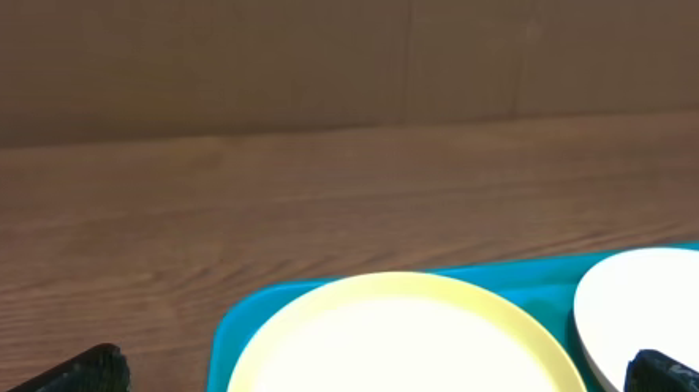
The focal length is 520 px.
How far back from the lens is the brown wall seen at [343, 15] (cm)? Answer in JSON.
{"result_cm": 55.9}
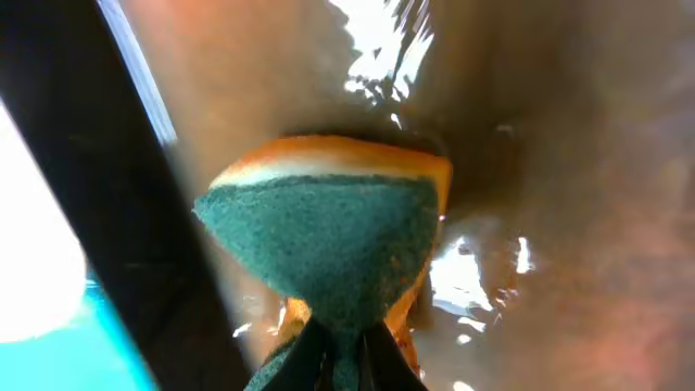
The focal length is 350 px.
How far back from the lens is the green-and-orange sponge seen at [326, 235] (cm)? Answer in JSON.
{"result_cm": 7.8}
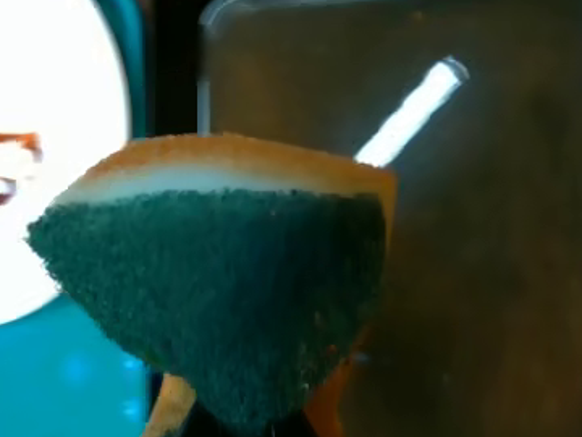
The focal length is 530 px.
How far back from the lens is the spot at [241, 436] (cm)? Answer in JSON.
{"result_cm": 7.7}
